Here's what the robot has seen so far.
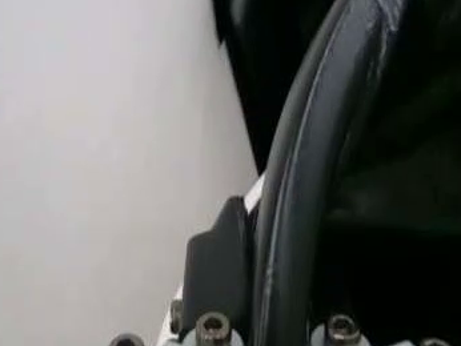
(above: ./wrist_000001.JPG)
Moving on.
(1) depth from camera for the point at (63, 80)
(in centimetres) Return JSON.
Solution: {"result_cm": 36.5}
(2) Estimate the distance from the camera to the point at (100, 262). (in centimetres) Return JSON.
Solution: {"result_cm": 40.4}
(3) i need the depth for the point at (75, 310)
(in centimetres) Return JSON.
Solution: {"result_cm": 40.1}
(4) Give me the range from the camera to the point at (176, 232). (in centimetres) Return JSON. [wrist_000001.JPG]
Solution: {"result_cm": 43.0}
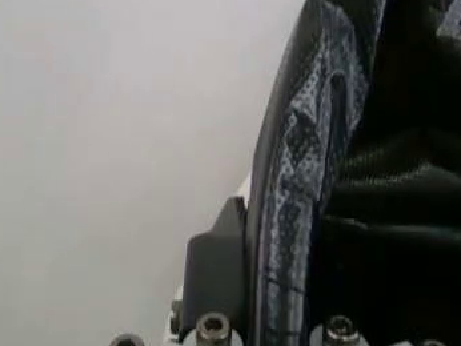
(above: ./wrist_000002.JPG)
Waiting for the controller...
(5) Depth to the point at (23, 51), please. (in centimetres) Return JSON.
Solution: {"result_cm": 35.3}
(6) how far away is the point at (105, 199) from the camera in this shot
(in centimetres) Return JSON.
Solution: {"result_cm": 41.3}
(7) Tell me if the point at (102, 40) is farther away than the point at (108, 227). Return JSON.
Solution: {"result": false}
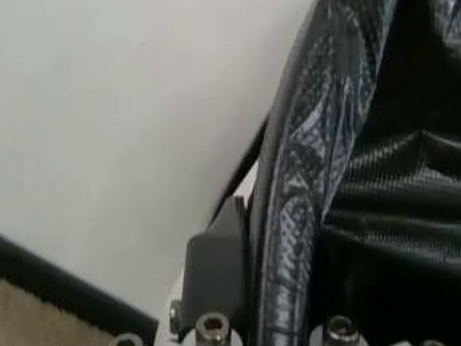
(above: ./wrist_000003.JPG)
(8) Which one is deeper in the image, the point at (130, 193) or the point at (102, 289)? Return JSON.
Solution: {"result": "point at (102, 289)"}
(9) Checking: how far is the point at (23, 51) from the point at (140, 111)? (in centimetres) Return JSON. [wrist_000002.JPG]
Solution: {"result_cm": 10.2}
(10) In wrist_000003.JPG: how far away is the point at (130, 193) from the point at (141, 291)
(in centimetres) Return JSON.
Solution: {"result_cm": 12.8}
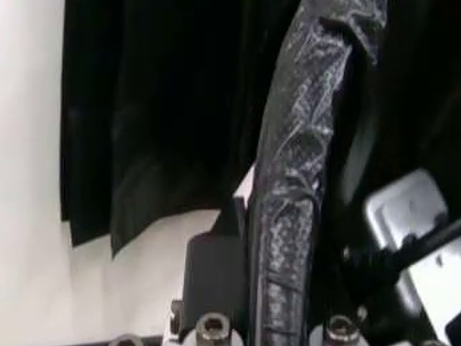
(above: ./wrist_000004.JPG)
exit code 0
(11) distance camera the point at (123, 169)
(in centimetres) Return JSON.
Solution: {"result_cm": 42.0}
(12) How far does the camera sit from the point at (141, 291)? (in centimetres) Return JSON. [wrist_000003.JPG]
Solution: {"result_cm": 55.4}
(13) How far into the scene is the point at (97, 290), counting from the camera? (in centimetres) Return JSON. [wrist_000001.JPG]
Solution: {"result_cm": 40.8}
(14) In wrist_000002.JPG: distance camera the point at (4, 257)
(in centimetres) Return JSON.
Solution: {"result_cm": 41.0}
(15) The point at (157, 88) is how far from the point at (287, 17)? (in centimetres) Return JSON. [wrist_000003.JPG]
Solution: {"result_cm": 12.8}
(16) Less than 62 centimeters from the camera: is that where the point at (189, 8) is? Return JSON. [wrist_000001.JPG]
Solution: {"result": true}
